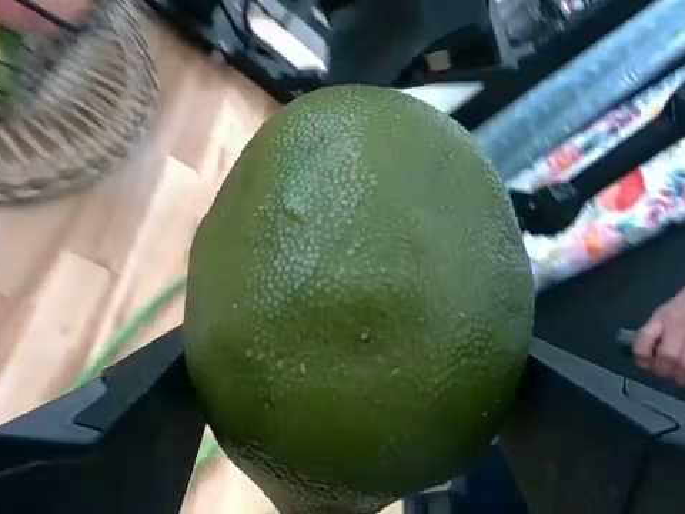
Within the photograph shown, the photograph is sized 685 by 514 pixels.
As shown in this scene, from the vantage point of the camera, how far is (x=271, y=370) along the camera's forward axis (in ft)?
0.24

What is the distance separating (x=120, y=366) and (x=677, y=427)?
3.24 inches

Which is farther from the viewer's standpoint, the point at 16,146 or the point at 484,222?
the point at 16,146

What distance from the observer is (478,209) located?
81 mm

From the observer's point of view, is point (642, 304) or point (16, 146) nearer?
point (16, 146)

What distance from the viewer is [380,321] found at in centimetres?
7.1

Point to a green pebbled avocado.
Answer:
(360, 287)

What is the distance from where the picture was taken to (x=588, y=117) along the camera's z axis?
2.56 metres

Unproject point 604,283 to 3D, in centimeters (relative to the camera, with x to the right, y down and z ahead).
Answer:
(134.4, 13.7, 245.5)

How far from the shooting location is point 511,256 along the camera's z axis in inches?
3.31

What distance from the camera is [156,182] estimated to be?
405 millimetres

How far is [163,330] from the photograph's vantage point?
34.5 centimetres

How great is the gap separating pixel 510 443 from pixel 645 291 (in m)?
2.65

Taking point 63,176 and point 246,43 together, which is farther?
point 246,43

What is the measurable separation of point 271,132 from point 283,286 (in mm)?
30

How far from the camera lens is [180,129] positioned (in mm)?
458

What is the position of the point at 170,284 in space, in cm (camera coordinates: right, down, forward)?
(-14.1, 2.3, 36.9)

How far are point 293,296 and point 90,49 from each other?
0.46 m
